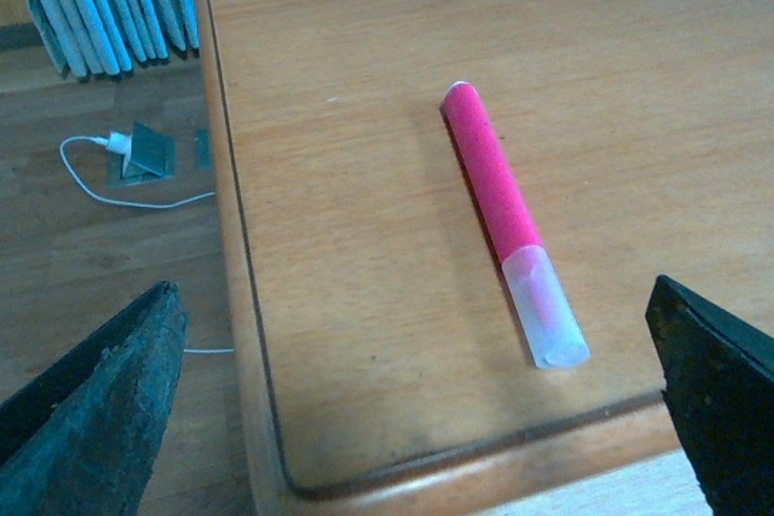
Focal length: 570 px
Say whether the pink marker at pixel (511, 220) is less than 300 mm from the pincer tips. -> yep
